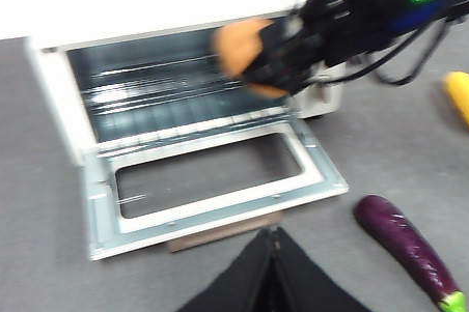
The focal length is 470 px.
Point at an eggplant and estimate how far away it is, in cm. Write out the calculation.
Position in the image: (378, 215)
Opposite edges: (361, 199), (465, 306)
Size in pixels = √((465 - 361)² + (306 - 199)²) = 149 px
Actual size ≈ 15.4 cm
Distance from the camera = focal length × actual size / size in pixels = 470 × 15.4 / 149 = 48.6 cm
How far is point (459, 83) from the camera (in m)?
0.72
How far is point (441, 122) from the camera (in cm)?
69.9
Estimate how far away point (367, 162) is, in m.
0.64
